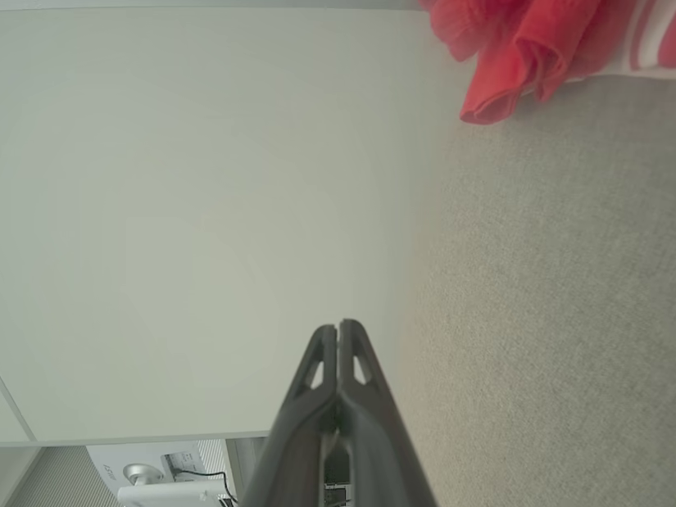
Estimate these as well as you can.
| farther one between the spot at (569,204) and the spot at (256,240) | The spot at (256,240). |
| the spot at (300,325) distance from lens | 95 centimetres. |
| nearer the camera, the spot at (500,87) or the spot at (490,415) | The spot at (500,87). |
